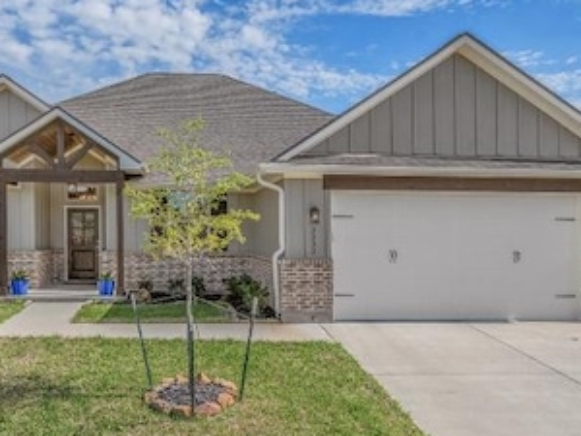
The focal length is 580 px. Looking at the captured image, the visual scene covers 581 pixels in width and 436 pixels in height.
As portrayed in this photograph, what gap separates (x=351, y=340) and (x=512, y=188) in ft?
14.4

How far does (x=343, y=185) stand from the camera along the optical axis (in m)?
10.6

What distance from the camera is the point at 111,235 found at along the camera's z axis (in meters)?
14.1

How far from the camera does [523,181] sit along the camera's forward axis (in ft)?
36.4

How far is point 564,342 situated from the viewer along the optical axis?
9539 mm

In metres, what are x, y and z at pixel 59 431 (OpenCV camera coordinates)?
(-2.12, 1.94, 5.14)

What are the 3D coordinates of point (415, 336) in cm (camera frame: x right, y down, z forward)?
(200, 192, 960)

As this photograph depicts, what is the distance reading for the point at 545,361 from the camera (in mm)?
8275

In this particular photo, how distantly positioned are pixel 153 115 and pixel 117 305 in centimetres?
650

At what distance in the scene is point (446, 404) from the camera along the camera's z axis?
20.9ft

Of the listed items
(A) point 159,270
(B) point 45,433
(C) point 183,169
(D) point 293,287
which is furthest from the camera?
(A) point 159,270

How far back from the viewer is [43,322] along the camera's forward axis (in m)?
9.91

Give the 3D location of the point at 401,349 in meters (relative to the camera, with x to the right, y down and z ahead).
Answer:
(1.61, 1.94, 8.67)

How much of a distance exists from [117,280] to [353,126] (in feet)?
20.6

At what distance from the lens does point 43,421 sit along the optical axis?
17.5 ft

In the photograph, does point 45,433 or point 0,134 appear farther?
point 0,134

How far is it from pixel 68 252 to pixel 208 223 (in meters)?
9.68

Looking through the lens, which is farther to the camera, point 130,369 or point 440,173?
point 440,173

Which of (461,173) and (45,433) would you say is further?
(461,173)

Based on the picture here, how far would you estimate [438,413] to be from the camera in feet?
19.9

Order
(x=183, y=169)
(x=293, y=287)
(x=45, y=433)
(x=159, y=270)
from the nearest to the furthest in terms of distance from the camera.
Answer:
(x=45, y=433) → (x=183, y=169) → (x=293, y=287) → (x=159, y=270)

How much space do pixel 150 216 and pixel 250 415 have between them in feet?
7.98

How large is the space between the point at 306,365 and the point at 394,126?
5.30m
